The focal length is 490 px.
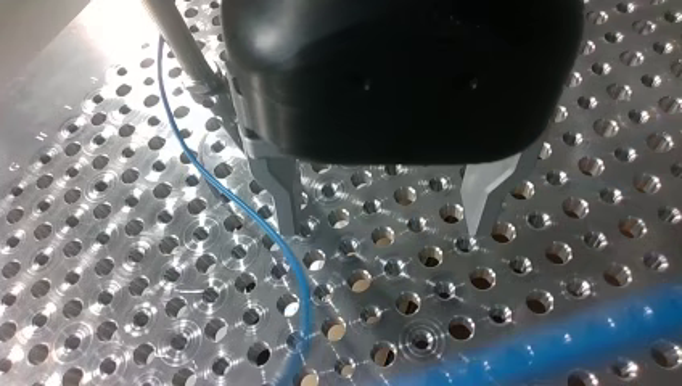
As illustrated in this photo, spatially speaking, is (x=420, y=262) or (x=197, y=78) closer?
(x=420, y=262)

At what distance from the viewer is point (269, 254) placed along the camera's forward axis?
0.196 metres

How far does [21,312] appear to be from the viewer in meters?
0.202

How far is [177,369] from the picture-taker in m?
0.180

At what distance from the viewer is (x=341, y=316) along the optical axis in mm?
179

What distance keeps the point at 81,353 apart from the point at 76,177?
86mm

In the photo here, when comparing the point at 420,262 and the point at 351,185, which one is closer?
the point at 420,262

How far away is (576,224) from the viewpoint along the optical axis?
0.179m

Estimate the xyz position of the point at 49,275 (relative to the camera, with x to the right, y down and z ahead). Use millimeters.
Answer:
(-126, 29, 208)

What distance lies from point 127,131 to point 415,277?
0.159 m

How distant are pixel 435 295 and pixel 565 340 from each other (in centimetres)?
4.4

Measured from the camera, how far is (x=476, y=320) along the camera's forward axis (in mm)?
169

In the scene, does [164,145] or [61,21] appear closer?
[164,145]

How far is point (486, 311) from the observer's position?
0.170 m

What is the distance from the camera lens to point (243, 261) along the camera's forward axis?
19.6 centimetres

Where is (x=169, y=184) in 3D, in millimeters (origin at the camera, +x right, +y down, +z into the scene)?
(-80, -11, 221)

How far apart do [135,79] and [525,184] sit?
0.200m

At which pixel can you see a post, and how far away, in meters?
(184, 49), 0.221 meters
